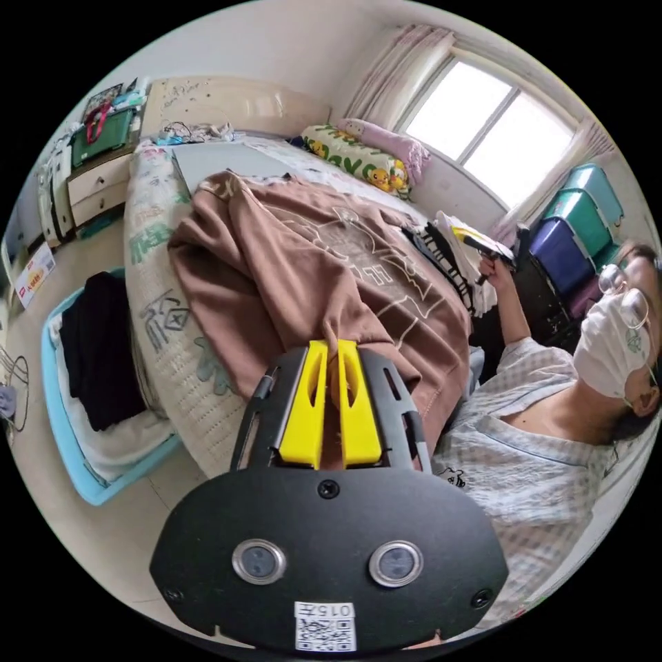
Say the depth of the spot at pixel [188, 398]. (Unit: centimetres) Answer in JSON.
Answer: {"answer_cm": 17}
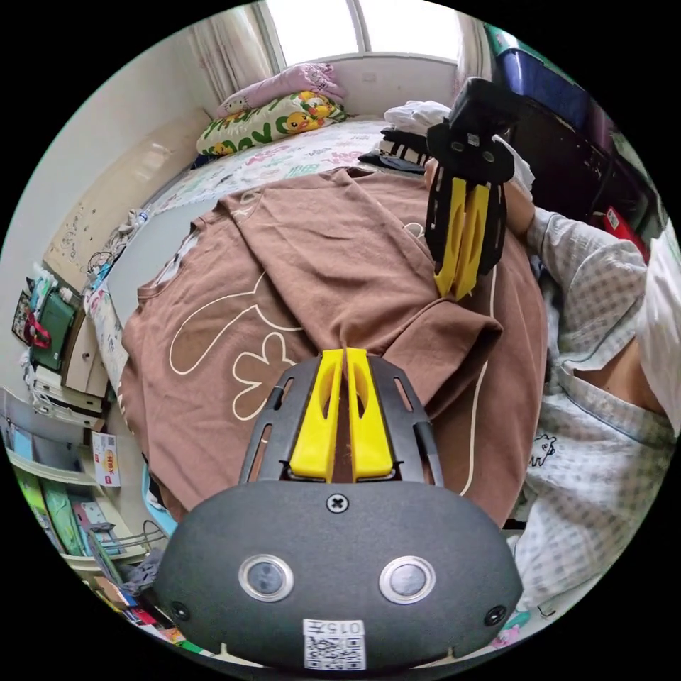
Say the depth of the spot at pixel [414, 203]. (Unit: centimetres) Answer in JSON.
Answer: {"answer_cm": 31}
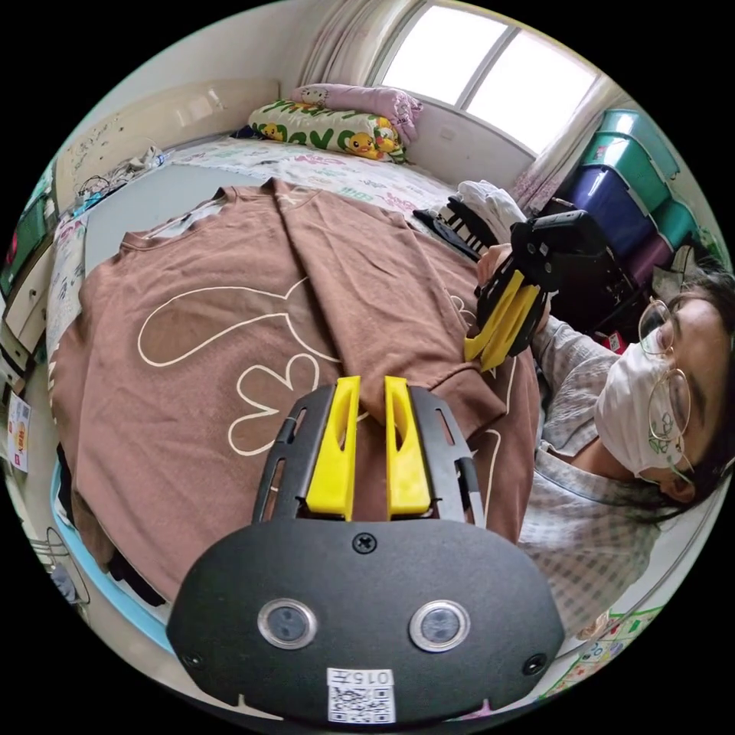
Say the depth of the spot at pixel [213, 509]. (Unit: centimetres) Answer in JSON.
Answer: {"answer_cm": 13}
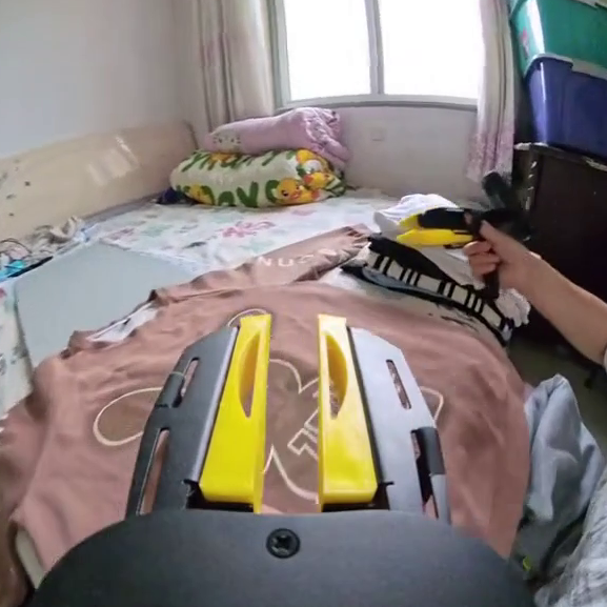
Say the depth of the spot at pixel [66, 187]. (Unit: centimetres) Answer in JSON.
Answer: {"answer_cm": 166}
